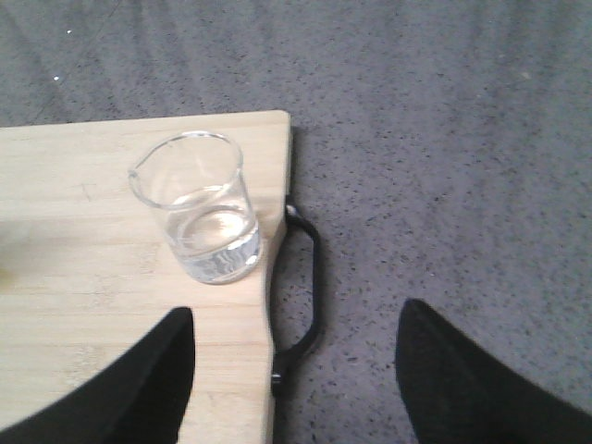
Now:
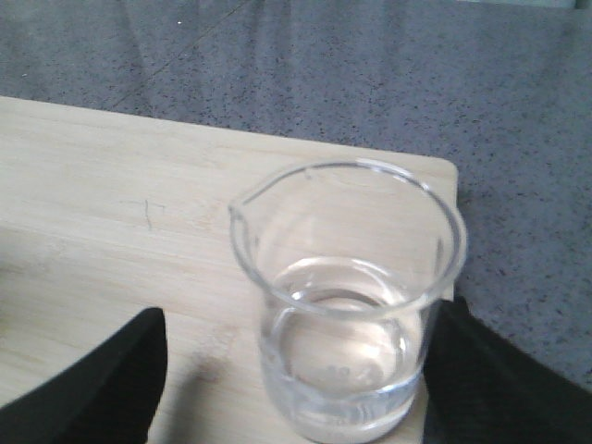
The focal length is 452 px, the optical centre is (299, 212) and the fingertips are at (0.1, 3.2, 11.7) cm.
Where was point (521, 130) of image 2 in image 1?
[342, 74]
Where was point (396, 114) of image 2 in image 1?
[255, 79]
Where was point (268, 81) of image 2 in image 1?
[155, 71]
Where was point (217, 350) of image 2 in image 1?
[149, 256]
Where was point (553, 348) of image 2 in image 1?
[350, 212]
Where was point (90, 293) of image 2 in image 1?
[62, 246]
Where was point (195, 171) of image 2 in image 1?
[111, 156]
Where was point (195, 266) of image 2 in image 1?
[125, 216]
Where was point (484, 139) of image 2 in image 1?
[317, 86]
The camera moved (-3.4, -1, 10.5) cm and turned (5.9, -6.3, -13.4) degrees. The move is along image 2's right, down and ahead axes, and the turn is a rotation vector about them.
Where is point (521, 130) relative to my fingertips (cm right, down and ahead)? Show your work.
Match in image 1: (342, 74)
Lens distortion: small
With the camera's turn undone = (342, 74) rotated by (-5.9, 6.3, 13.4) degrees = (416, 140)
Parallax in x = 416 - 521 = -105 px
Pixels from centre = 416 - 299 = 117 px
Depth = (focal length * move right - pixels from centre * move ahead) / parallax = (452 * (-3.4) - 117 * 10.5) / (-105) = (-1536.8 - 1228.5) / (-105) = -2765.3 / (-105) = 26.3 cm
Right of the camera ≈ 12.8 cm
Down from the camera ≈ -4.7 cm
From the fingertips = (right, down, depth) - fingertips = (12.8, -4.7, 26.3) - (0.1, 3.2, 11.7) = (12.7, -7.9, 14.6) cm
Is that point where the fingertips would close? no
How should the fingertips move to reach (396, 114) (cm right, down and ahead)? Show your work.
Match in image 1: (255, 79)
Lens distortion: small
With the camera's turn undone = (255, 79) rotated by (-5.9, 6.3, 13.4) degrees = (331, 127)
Parallax in x = 331 - 396 = -65 px
Pixels from centre = 331 - 299 = 32 px
Depth = (focal length * move right - pixels from centre * move ahead) / parallax = (452 * (-3.4) - 32 * 10.5) / (-65) = (-1536.8 - 336) / (-65) = -1872.8 / (-65) = 28.8 cm
Right of the camera = (x - centre x) * depth / focal length = (396 - 299) * 28.8 / 452 = 6.2 cm
Down from the camera = (y - centre y) * depth / focal length = (114 - 212) * 28.8 / 452 = -6.2 cm
From the fingertips = (right, down, depth) - fingertips = (6.2, -6.2, 28.8) - (0.1, 3.2, 11.7) = (6.1, -9.4, 17.1) cm
Is that point where the fingertips would close? no
